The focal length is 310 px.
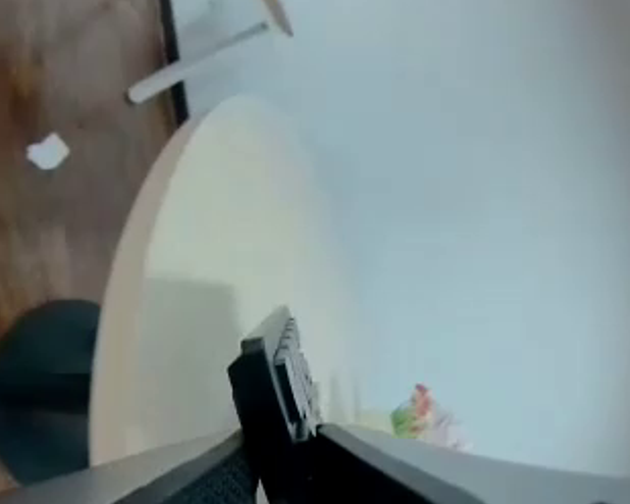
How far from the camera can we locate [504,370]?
50.07 inches

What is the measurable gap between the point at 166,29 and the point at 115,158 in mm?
1041

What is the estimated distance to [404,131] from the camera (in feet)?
4.21

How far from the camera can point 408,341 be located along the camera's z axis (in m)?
1.35

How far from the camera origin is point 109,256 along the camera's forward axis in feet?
3.19

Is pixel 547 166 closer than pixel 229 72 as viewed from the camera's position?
Yes

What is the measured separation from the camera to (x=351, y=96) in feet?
4.31

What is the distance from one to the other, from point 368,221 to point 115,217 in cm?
103.2

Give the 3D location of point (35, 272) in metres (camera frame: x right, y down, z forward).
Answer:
(-0.780, 0.046, 0.672)

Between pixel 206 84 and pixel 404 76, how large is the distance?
0.97m

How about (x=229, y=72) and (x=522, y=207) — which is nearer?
(x=522, y=207)

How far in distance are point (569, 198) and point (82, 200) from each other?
6.350 ft

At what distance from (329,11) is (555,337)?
1864 mm

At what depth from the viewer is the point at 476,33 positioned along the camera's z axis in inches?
46.54

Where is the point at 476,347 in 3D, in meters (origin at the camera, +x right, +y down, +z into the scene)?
(0.739, 0.427, 1.291)

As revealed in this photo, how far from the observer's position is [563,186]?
1.17 m

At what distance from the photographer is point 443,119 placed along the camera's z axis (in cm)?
124.8

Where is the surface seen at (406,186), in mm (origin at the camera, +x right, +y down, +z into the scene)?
(395, -283, 1302)

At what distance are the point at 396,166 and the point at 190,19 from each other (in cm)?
142.8

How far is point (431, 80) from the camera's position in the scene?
1242 millimetres
